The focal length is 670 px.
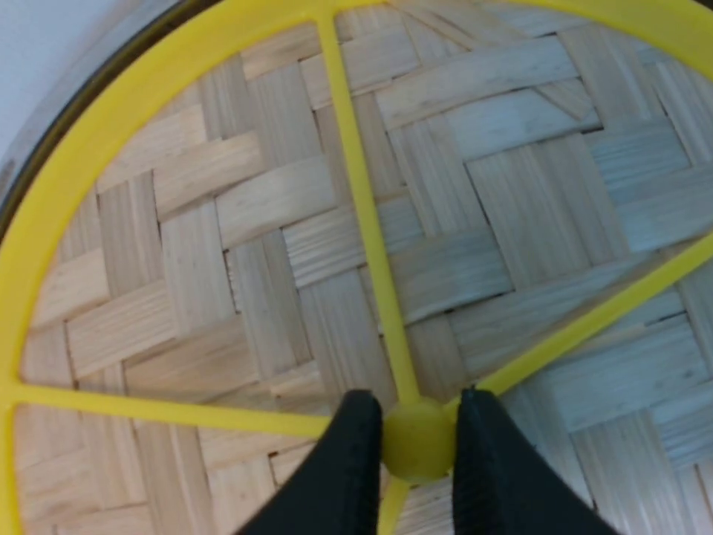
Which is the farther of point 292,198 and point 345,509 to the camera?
point 292,198

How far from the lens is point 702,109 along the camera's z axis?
5.20 inches

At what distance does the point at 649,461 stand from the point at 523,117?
68mm

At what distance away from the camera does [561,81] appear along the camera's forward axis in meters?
0.133

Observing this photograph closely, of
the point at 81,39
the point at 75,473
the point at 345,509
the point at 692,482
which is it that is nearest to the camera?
the point at 345,509

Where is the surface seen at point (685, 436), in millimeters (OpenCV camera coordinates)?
(59, 30, 116)

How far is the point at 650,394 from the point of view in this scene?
11.8 cm

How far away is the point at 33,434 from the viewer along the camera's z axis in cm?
14.0

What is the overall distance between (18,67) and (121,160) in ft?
0.334

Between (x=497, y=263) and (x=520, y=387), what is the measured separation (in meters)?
0.023

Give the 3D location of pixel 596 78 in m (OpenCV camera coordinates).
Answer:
(0.049, -0.038, 0.133)

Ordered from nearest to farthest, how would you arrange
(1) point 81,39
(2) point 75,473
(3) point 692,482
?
(3) point 692,482 → (2) point 75,473 → (1) point 81,39

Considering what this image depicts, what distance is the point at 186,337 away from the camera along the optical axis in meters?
0.129

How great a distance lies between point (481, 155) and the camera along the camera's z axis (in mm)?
128

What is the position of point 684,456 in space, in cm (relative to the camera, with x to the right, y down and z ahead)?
(5.8, 3.4, 11.6)

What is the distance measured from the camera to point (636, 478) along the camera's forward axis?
115mm

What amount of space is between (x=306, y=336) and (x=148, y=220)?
0.144ft

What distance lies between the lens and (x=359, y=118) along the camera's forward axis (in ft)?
0.445

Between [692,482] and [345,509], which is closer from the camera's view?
[345,509]

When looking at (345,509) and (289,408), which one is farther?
(289,408)

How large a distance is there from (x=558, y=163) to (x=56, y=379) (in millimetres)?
108

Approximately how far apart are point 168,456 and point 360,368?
4.1 centimetres

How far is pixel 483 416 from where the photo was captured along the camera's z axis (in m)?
0.103
